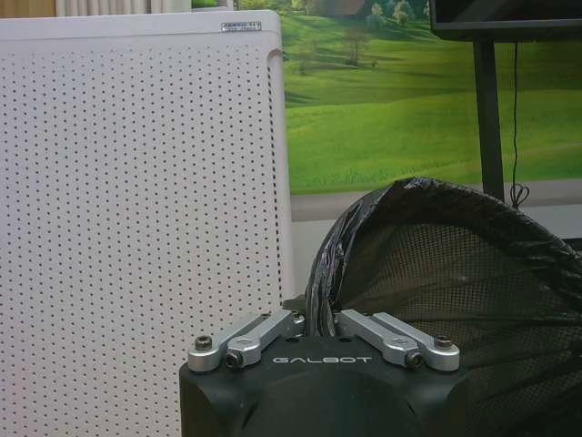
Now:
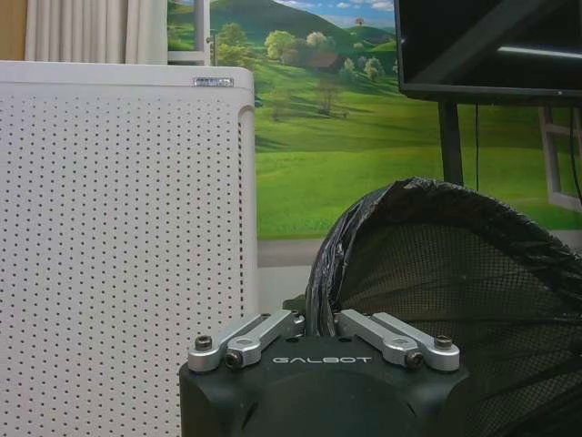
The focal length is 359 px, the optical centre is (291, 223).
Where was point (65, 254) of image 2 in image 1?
[110, 201]
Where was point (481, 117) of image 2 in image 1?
[521, 58]
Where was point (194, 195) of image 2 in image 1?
[227, 141]
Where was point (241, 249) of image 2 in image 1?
[275, 193]
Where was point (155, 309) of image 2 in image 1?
[197, 251]
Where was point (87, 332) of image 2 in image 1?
[136, 273]
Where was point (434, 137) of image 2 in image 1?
[468, 82]
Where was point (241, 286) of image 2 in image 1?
[276, 228]
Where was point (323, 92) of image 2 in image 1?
[350, 41]
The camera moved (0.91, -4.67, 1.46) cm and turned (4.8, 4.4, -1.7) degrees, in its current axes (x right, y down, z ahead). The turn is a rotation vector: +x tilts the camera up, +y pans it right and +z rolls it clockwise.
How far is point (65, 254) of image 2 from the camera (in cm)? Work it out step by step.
Same point in image 1: (110, 201)
Lens distortion: small
Corrected for the turn = (110, 201) rotated by (-4.8, -4.4, 1.7) degrees = (75, 225)
Parallax in y = 225 − 254 = -29 px
Pixels from centre = 225 − 223 = 2 px
Depth = (focal length × move down − pixels from centre × move ahead) ÷ parallax = (359 × (-4.67) − 2 × 1.46) ÷ (-29) = (-1676.53 − 2.92) ÷ (-29) = -1679.45 ÷ (-29) = 57.9 cm
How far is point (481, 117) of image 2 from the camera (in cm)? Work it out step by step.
Same point in image 1: (521, 58)
Lens distortion: small
Corrected for the turn = (521, 58) rotated by (-4.8, -4.4, 1.7) degrees = (481, 105)
Parallax in y = 105 − 117 = -12 px
Pixels from centre = 105 − 223 = -118 px
Depth = (focal length × move down − pixels from centre × move ahead) ÷ parallax = (359 × (-4.67) − (-118) × 1.46) ÷ (-12) = (-1676.53 − (-172.28)) ÷ (-12) = -1504.25 ÷ (-12) = 125.4 cm
